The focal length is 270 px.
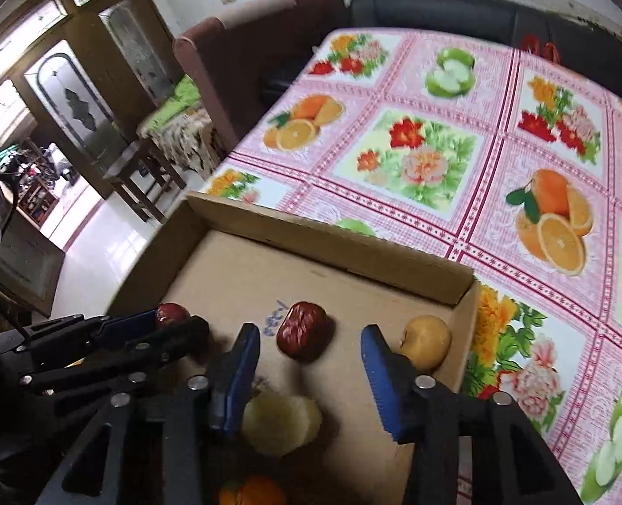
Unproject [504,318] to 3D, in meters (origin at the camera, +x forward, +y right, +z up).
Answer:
(0.122, 0.109, -0.036)

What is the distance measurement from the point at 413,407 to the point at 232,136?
1305 mm

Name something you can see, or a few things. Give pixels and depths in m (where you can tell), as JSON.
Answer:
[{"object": "fruit-print tablecloth", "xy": [433, 155], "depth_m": 0.189}, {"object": "tan round fruit", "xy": [426, 342], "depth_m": 0.109}, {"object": "pale yellow fruit", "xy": [281, 417], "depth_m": 0.097}, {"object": "sofa", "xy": [433, 9]}, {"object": "box", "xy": [331, 244], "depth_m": 0.144}, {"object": "wrinkled red date", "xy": [304, 332], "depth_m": 0.131}]

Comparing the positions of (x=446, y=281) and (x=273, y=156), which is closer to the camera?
(x=446, y=281)

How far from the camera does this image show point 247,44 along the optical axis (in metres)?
0.88

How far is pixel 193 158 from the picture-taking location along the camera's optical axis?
155.9 cm

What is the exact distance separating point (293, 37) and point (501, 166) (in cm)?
129.6

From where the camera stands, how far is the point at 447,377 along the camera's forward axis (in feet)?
0.32

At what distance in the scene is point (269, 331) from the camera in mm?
152

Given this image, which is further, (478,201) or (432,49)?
(432,49)

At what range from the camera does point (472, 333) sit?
9.4 centimetres

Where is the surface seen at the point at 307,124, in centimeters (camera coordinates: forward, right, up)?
(25.0, -0.3, 12.7)

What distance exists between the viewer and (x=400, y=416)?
0.208 ft

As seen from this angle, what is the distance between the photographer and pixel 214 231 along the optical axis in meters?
0.21

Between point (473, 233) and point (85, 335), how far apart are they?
24.3 centimetres

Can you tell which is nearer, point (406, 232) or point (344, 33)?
point (406, 232)

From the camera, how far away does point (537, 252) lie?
131 millimetres

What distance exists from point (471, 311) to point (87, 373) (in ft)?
0.52
